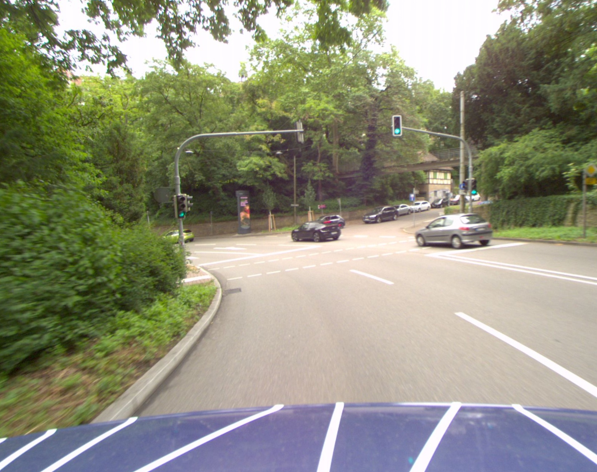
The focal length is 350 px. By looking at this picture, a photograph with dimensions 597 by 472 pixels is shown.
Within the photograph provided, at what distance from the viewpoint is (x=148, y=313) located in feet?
20.9

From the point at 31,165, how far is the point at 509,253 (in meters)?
13.5

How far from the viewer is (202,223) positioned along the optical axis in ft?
145

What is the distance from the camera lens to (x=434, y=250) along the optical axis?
14.1m

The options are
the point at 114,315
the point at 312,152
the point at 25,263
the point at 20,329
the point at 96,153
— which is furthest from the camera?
the point at 312,152

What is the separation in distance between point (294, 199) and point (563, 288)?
3938cm

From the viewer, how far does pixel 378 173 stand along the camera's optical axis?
1850 inches

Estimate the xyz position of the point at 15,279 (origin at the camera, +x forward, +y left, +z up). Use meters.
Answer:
(4.33, 3.12, -0.48)

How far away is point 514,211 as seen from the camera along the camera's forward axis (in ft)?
57.6

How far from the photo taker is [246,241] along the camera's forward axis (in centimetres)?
3370

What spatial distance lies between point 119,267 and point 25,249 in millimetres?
1595

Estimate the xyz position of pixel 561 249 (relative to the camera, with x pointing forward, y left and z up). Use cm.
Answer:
(1113, -934, -48)

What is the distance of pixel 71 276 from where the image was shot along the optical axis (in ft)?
15.3

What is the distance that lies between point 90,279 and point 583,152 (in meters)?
20.4

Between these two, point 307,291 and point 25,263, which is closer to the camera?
point 25,263

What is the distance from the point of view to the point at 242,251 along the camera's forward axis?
995 inches

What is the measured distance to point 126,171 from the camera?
60.2 ft

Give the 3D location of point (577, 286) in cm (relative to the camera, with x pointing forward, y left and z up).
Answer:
(638, -572, -104)

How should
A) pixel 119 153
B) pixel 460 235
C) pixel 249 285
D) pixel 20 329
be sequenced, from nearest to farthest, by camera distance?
pixel 20 329
pixel 249 285
pixel 460 235
pixel 119 153

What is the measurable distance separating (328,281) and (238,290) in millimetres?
2738

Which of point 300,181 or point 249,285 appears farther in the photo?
point 300,181

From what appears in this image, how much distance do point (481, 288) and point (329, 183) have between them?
38.2 meters
